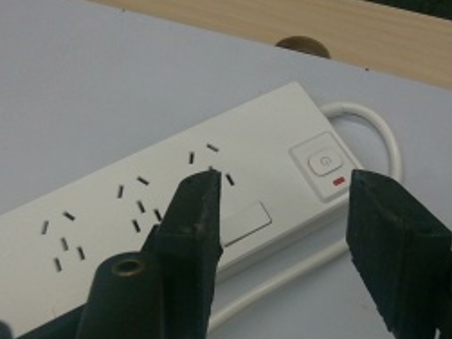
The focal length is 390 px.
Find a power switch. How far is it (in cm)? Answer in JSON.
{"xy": [325, 164], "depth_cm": 21.8}
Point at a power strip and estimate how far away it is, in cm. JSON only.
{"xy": [283, 157], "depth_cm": 22.4}
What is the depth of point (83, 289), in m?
0.20
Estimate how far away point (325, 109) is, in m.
0.26
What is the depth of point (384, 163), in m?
0.25
